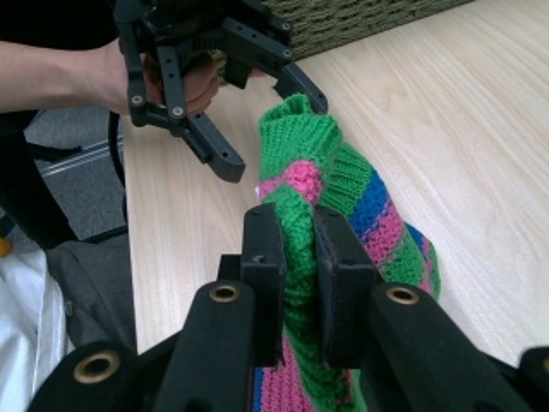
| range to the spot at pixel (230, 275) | 8.5 cm |
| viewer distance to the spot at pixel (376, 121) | 31.8 cm |
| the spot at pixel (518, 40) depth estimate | 33.8 cm |
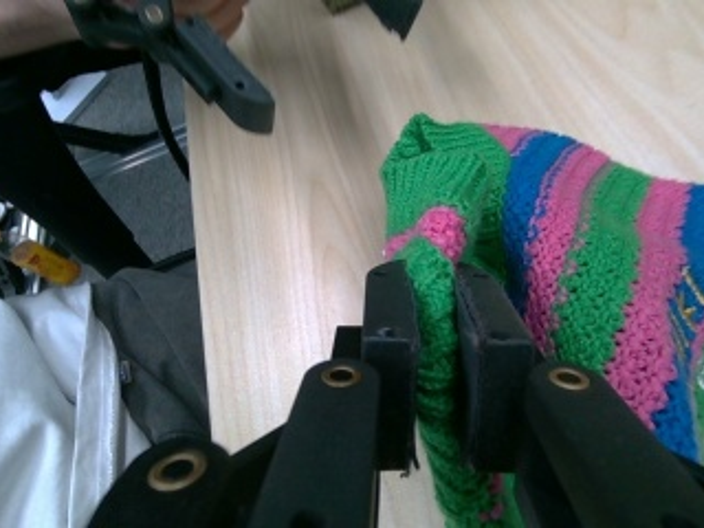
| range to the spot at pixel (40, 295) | 38.6 cm |
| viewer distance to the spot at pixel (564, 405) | 6.1 cm |
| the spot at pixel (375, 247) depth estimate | 21.8 cm |
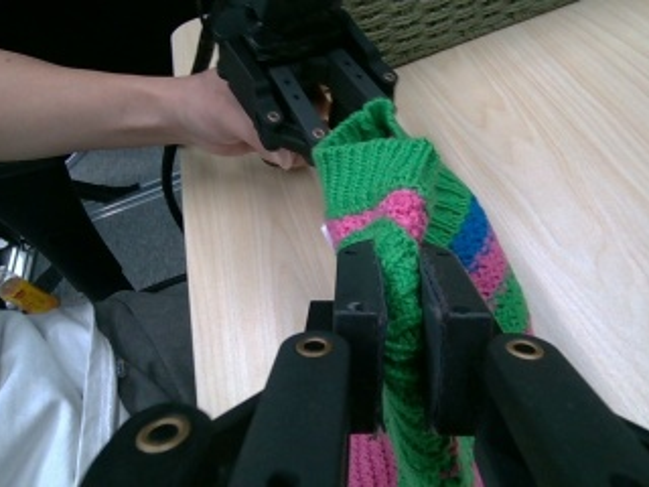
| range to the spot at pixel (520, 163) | 28.9 cm |
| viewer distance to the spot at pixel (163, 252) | 126.1 cm |
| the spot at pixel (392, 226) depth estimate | 12.0 cm |
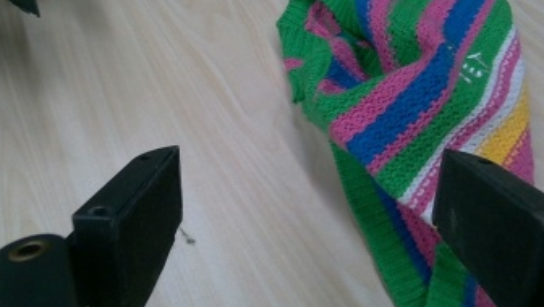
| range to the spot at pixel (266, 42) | 24.9 cm |
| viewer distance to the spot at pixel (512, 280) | 7.1 cm |
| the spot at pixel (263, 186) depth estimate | 21.1 cm |
